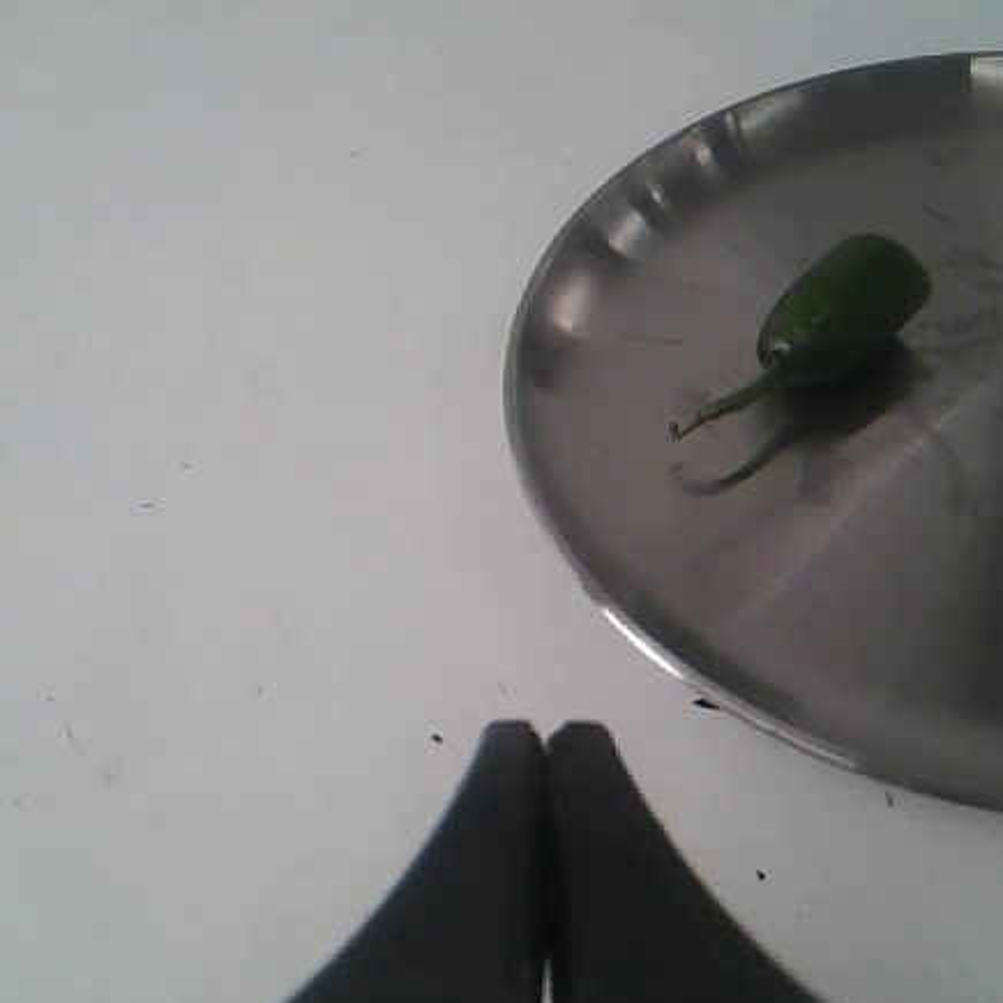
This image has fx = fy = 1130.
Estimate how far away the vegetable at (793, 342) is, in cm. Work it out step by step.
Real size ≈ 2.5 cm
Edges: (767, 316), (835, 384)
Apparent size = √((835 − 767)² + (384 − 316)²) = 96 px
Depth = focal length × real size ÷ apparent size = 1130 × 2.5 ÷ 96 = 29.4 cm
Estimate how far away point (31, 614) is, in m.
0.28
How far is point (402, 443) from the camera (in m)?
0.31
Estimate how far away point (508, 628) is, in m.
0.26
